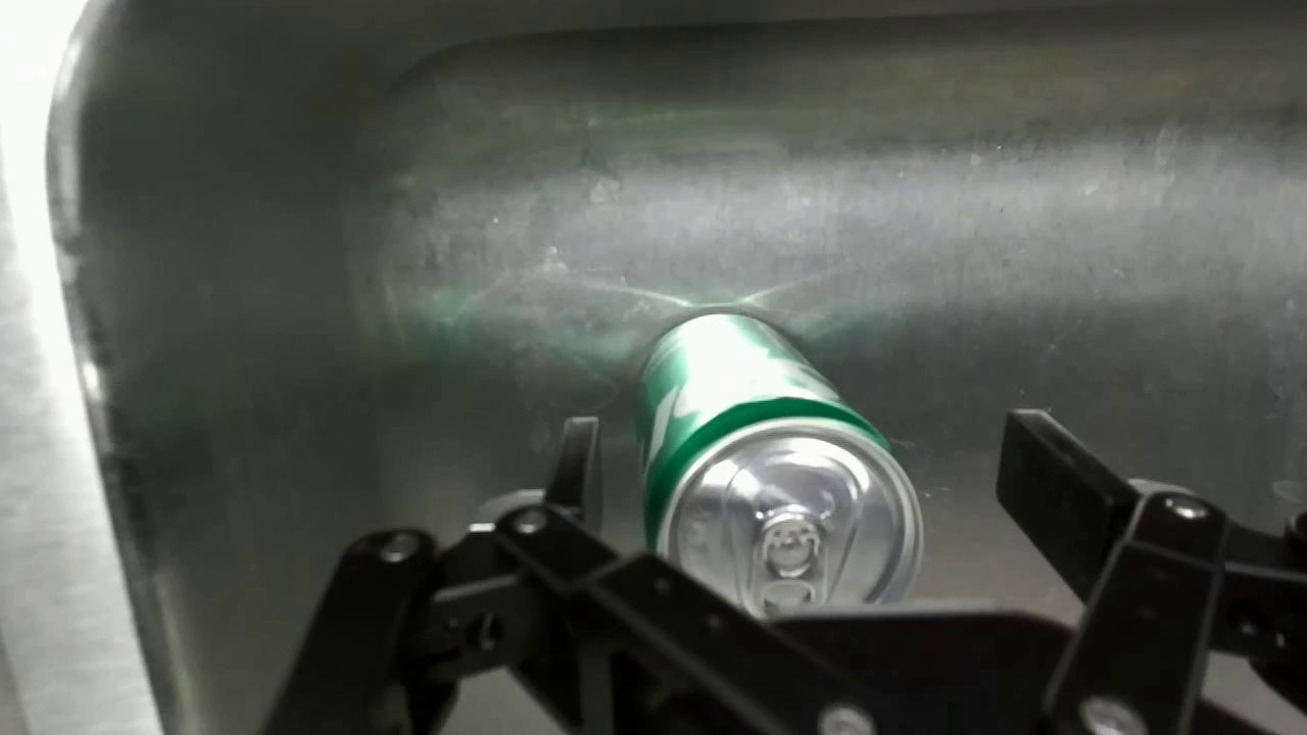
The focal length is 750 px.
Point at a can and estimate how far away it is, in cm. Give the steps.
Pixel: (782, 511)
Edges: (644, 474), (889, 449)
Span in pixels = sqrt((889 - 644)^2 + (474 - 449)^2) = 246 px
Physical span ≈ 5.2 cm
Depth = focal length * physical span / span in pixels = 750 * 5.2 / 246 = 15.9 cm
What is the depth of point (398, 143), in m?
0.22
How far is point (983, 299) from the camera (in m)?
0.25
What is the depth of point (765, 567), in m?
0.15
